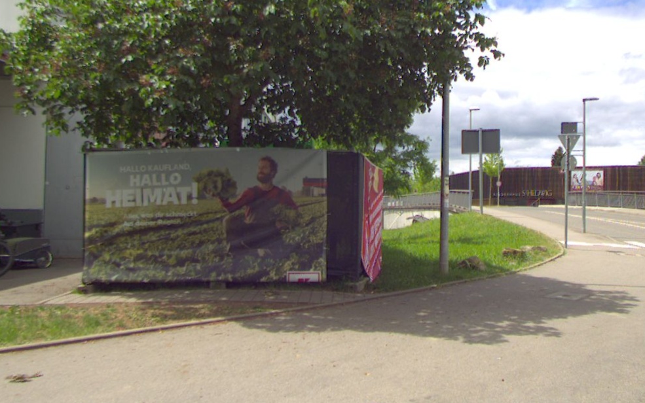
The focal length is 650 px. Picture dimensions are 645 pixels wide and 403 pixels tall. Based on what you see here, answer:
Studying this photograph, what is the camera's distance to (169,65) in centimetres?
721

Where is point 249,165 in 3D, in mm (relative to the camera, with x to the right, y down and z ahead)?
(-1055, -509, 9654)

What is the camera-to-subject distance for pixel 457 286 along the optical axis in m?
10.0

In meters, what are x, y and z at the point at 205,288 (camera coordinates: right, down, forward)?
(-1.63, 1.18, 9.34)

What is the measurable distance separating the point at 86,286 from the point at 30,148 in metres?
7.83

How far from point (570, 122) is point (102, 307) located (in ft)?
68.2

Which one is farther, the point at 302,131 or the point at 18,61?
the point at 302,131

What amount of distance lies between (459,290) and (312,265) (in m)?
2.22

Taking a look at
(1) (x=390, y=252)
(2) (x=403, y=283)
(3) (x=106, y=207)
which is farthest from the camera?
(1) (x=390, y=252)

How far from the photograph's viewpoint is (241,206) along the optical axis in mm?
9611

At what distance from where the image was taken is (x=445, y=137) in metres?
11.2

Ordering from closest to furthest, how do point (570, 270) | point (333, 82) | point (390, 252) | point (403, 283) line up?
point (333, 82) < point (403, 283) < point (570, 270) < point (390, 252)

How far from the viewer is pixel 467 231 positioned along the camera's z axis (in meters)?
23.8

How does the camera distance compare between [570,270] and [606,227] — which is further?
[606,227]

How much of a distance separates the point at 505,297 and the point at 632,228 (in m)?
20.7

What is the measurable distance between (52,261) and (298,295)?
7316mm

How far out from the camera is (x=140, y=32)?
7.70 metres

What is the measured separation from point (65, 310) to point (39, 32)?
4.06 meters

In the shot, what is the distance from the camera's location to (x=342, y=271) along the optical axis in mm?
9648

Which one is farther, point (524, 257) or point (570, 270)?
point (524, 257)

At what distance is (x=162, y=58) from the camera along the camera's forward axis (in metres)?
7.33

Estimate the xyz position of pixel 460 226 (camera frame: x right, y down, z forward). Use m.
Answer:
(6.12, 1.05, 28.32)

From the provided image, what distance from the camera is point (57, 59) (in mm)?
7736
